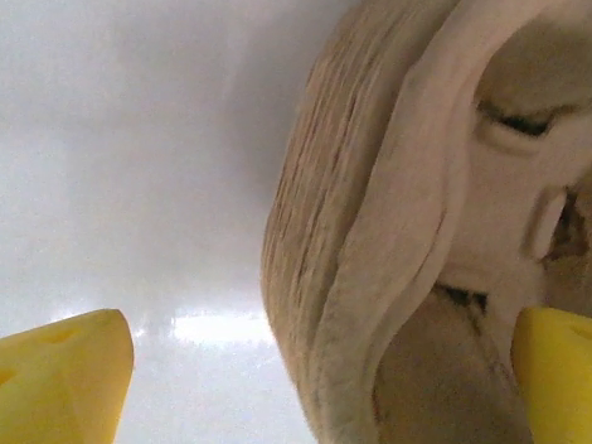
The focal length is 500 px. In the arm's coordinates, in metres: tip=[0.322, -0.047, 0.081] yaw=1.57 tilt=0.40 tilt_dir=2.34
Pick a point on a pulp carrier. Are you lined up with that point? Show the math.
Pulp carrier: pixel (415, 165)
Where the gripper would land: (321, 335)
Offset right in the picture ≈ 0.013 m
Offset up in the picture ≈ 0.034 m
Picture right, in the arm's axes = (cos(yaw), sin(yaw)) = (cos(1.57), sin(1.57)) = (0.001, 1.000)
Picture up, in the arm's axes = (-sin(yaw), cos(yaw)) = (-1.000, 0.001)
Move = offset right × picture right + offset up × picture up = 0.013 × (0.001, 1.000) + 0.034 × (-1.000, 0.001) = (-0.034, 0.013) m
Goal = tip + move = (0.322, -0.047) + (-0.034, 0.013) = (0.288, -0.034) m
Length of the move = √((-0.034)² + 0.013²) = 0.036 m
Lined up (within 0.02 m)? 0.036 ≥ 0.02, so no
